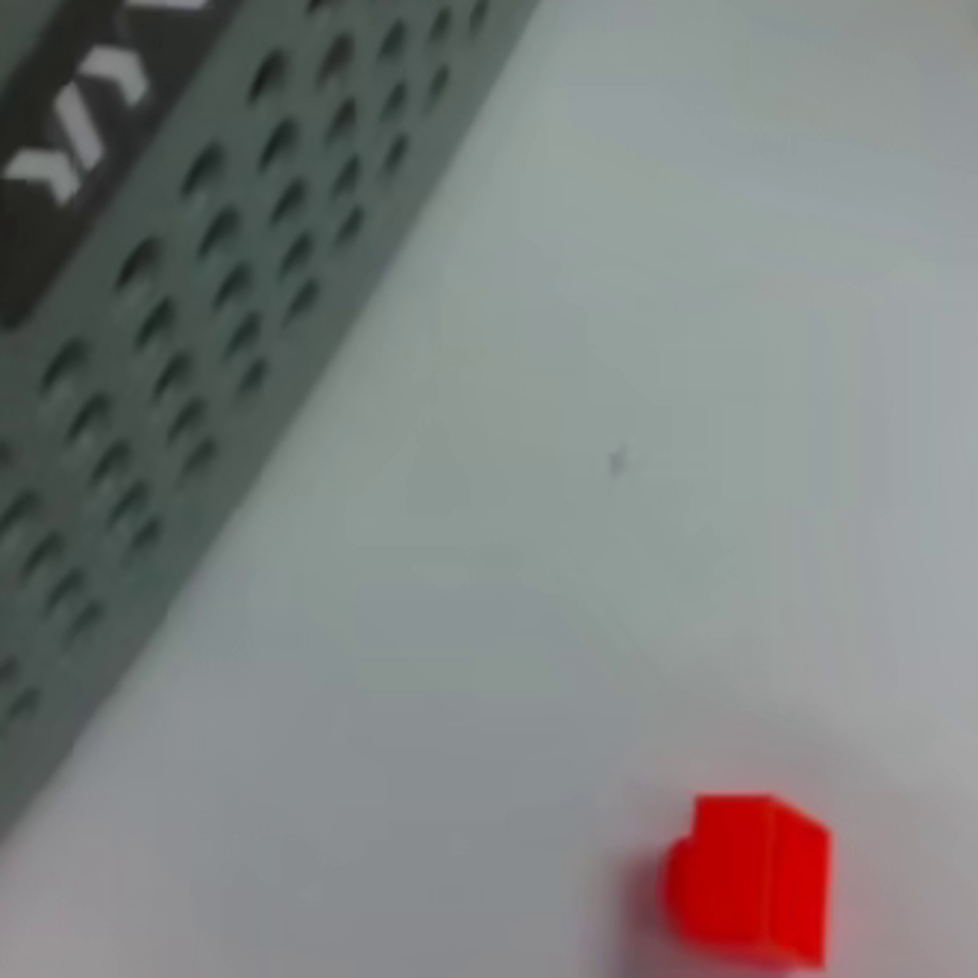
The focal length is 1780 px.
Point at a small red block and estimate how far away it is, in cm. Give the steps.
Location: (750, 879)
Edge pixels: (662, 882), (829, 882)
Size in pixels = 829 - 662 = 167 px
True size: about 1.8 cm
Depth = focal length * true size / size in pixels = 1780 * 1.8 / 167 = 19.2 cm
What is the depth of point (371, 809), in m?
0.207
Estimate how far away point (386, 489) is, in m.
0.221
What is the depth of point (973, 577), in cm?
21.5
